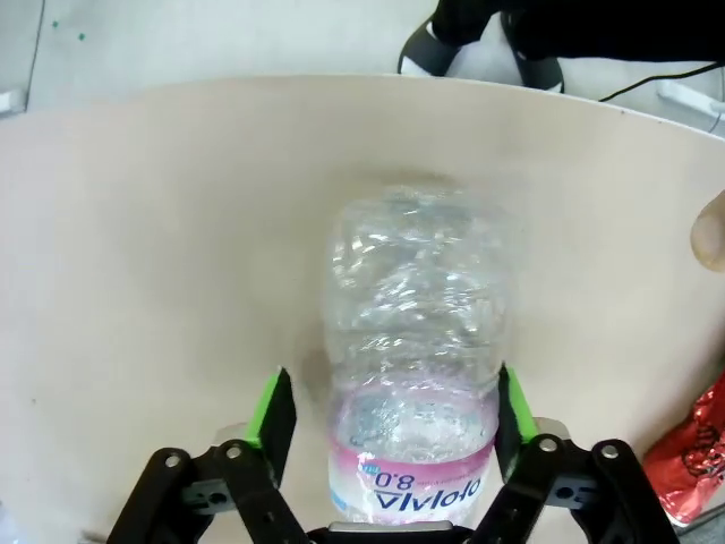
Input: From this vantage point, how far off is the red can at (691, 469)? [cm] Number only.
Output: 14.4
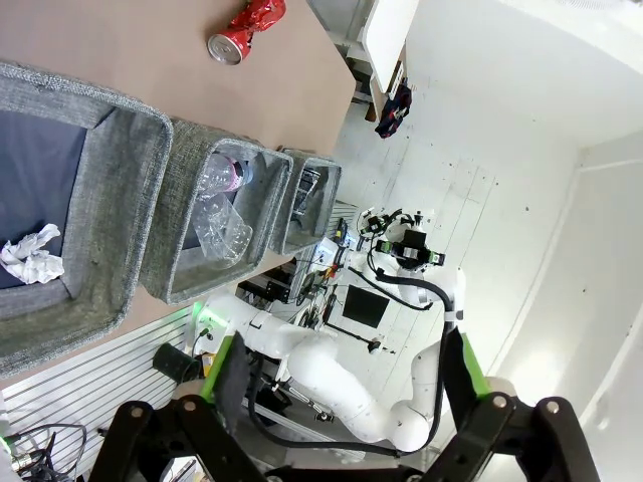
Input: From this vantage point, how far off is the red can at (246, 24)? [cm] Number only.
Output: 40.1
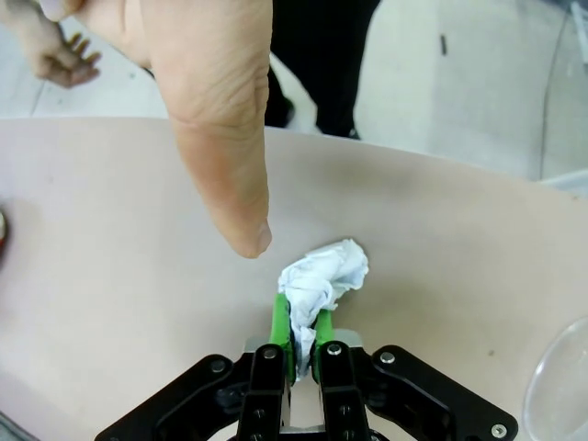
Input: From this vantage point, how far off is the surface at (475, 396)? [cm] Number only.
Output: 7.7
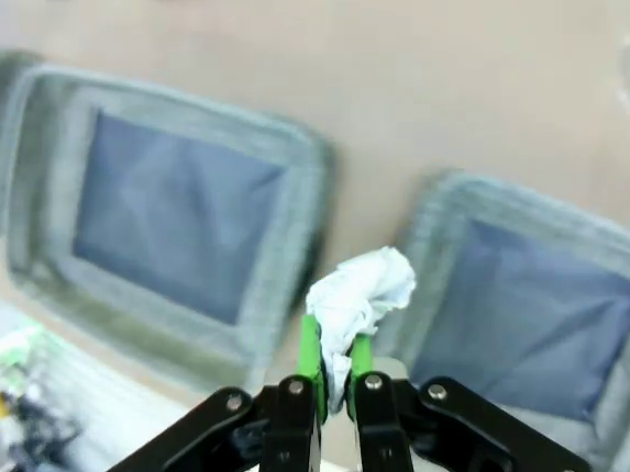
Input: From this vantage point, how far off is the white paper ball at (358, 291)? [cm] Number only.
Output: 13.3
